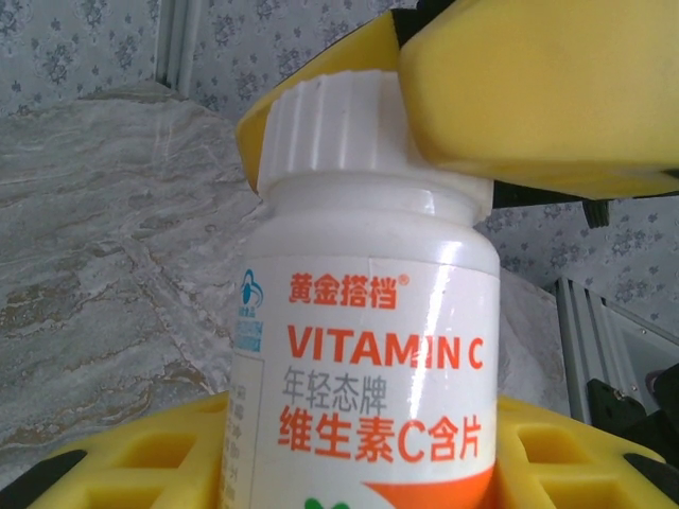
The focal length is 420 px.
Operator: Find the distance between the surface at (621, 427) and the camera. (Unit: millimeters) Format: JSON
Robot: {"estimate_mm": 440}
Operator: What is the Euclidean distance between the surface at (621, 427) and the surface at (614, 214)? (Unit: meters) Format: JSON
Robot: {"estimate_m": 0.304}
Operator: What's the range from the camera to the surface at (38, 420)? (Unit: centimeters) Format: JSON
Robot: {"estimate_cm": 26.2}
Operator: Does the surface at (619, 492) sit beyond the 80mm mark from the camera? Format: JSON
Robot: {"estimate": false}
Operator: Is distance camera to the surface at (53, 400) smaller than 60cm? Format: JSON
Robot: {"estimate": true}
